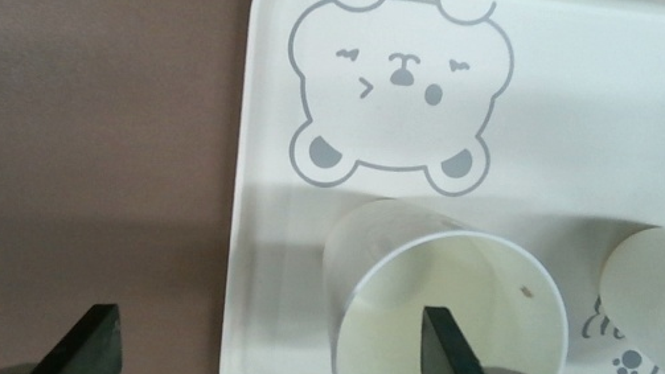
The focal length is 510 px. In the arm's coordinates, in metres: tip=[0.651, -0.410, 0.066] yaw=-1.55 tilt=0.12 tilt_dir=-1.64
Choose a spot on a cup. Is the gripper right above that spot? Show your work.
Cup: at (394, 325)
Where the gripper would land: (262, 264)
Offset right in the image ≈ 0.058 m
Offset up in the image ≈ -0.030 m
Image right, in the arm's axes = (cos(yaw), sin(yaw)) = (cos(-1.55), sin(-1.55)) = (0.021, -1.000)
Image up, in the arm's axes = (-sin(yaw), cos(yaw)) = (1.000, 0.021)
Move = offset right × image right + offset up × image up = 0.058 × (0.021, -1.000) + (-0.030) × (1.000, 0.021) = (-0.029, -0.059) m
Goal = tip + move = (0.651, -0.410) + (-0.029, -0.059) = (0.622, -0.469) m
Distance to move = √((-0.029)² + (-0.059)²) = 0.066 m
Lined up (within 0.02 m)? 0.066 ≥ 0.02, so no
